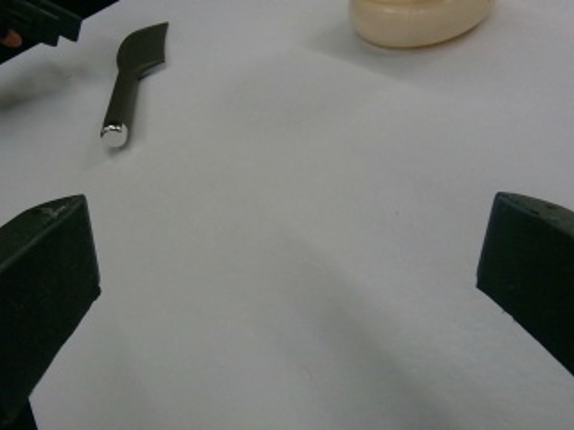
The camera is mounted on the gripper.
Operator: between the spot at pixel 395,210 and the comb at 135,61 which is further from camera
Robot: The comb at 135,61
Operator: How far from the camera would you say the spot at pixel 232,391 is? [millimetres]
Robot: 155 mm
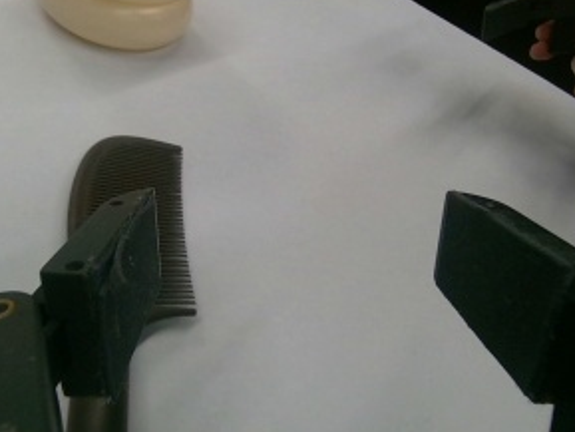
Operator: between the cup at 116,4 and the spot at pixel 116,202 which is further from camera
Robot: The cup at 116,4
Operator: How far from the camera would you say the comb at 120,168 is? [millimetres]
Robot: 209 mm
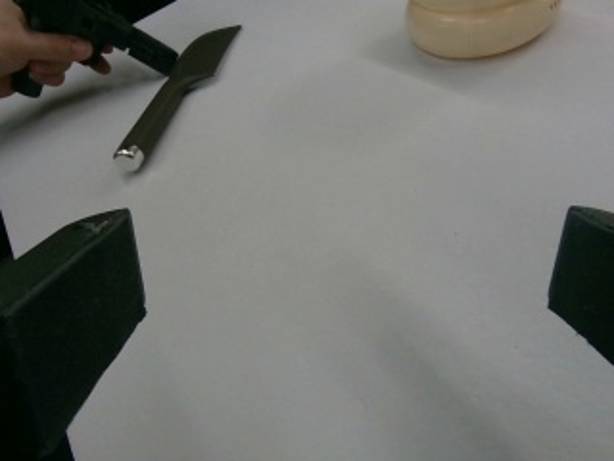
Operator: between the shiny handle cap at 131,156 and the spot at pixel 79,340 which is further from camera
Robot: The shiny handle cap at 131,156
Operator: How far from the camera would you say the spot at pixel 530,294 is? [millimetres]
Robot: 162 mm
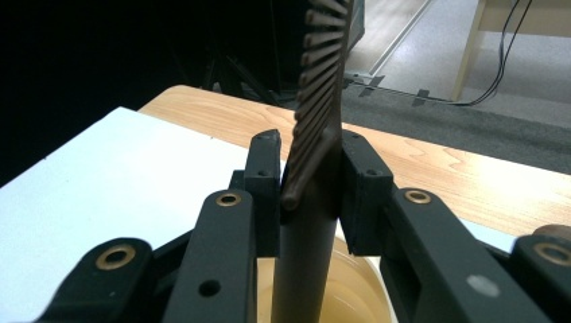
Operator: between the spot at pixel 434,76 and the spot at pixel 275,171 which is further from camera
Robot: The spot at pixel 434,76
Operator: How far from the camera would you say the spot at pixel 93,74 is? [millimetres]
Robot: 893 mm
